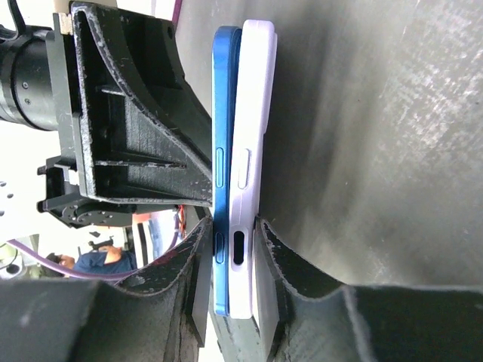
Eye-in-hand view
(1) How far is it from the fingertips to the phone seen at 259,37, in cm? Use a full sentence.
Solution: The phone seen at 259,37 sits 8.5 cm from the gripper's fingertips.
